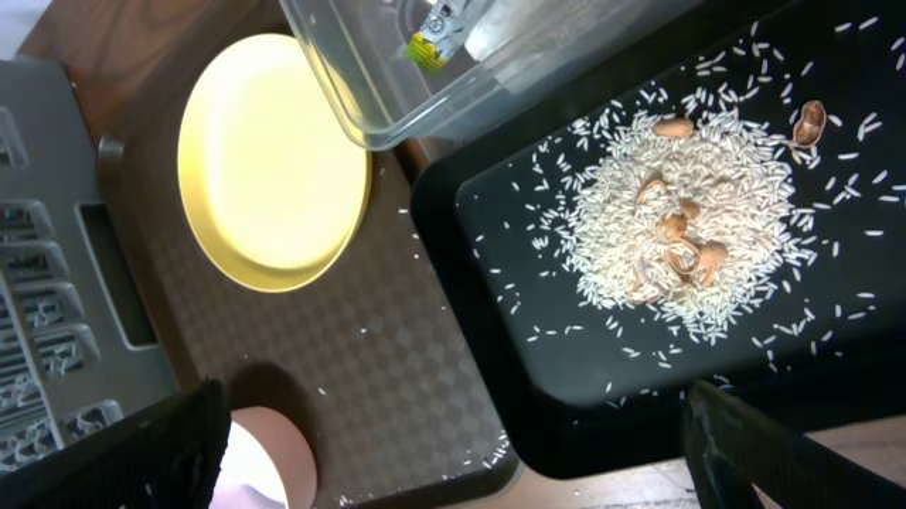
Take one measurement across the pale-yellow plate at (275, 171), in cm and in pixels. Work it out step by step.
Real span: about 17.8 cm
Opposite edges: (204, 72), (326, 268)
Span in pixels = sqrt((326 - 204)^2 + (268 - 72)^2) = 231 px
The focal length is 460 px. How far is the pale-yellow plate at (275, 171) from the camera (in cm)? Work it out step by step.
Distance from the camera = focal length * real span / span in pixels = 460 * 17.8 / 231 = 35.4 cm
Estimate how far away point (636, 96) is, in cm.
24.1
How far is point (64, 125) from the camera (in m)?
0.439
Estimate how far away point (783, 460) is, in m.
0.067
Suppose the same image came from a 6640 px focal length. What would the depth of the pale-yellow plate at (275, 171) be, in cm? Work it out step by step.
Distance from the camera = focal length * real span / span in pixels = 6640 * 17.8 / 231 = 511.7 cm
